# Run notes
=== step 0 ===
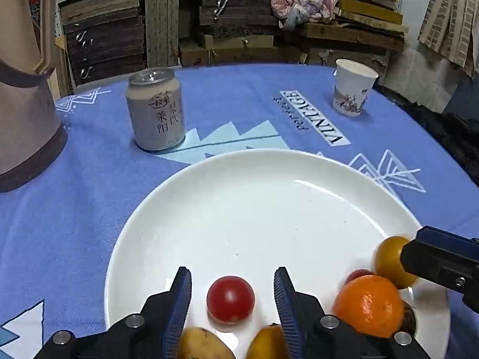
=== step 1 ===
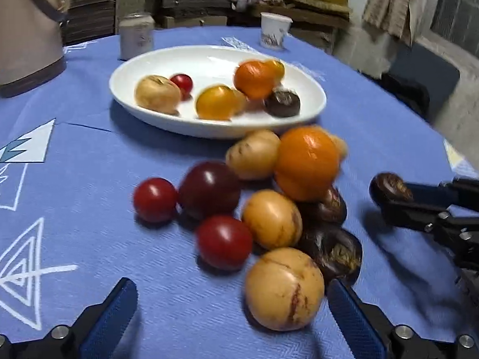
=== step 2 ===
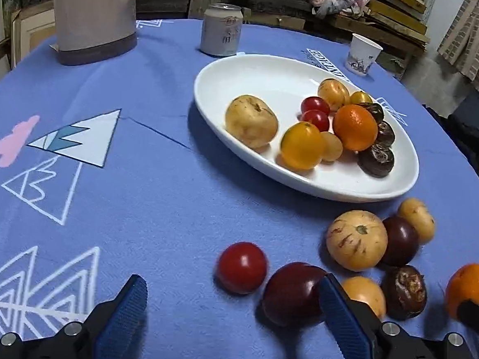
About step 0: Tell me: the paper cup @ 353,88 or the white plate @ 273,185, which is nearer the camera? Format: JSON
{"result": "white plate"}
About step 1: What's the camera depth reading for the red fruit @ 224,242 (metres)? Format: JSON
{"result_m": 0.135}
